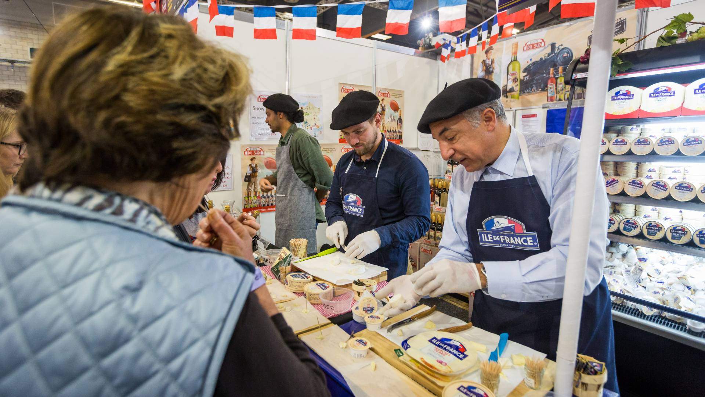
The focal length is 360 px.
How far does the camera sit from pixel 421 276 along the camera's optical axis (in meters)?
1.54

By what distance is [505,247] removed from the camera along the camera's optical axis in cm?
174

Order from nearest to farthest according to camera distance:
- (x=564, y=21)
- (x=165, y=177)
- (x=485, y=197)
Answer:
(x=165, y=177)
(x=485, y=197)
(x=564, y=21)

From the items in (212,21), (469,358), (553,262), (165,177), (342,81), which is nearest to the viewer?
(165,177)

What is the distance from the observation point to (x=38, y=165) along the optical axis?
63 cm

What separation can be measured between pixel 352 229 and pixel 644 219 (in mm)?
2320

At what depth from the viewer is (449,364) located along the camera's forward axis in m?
1.18

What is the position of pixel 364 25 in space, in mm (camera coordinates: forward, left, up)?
(7285, -237, 3543)

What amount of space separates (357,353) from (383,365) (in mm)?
101

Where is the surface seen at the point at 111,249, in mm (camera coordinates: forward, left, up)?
(569, 387, -81)

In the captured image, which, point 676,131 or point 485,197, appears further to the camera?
point 676,131

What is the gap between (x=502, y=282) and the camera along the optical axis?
4.85 feet

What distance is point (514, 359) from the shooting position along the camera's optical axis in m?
1.24

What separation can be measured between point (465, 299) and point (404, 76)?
335 cm

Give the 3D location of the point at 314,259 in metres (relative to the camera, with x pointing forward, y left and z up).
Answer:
(2.30, 0.25, -0.39)

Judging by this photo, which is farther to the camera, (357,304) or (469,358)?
(357,304)

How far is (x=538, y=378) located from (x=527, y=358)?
6 cm

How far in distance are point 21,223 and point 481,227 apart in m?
1.73

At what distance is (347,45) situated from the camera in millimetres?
4789

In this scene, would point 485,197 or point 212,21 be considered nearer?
point 485,197

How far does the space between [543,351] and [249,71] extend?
69.3 inches

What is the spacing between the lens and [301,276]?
200cm

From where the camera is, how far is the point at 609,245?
10.3 ft
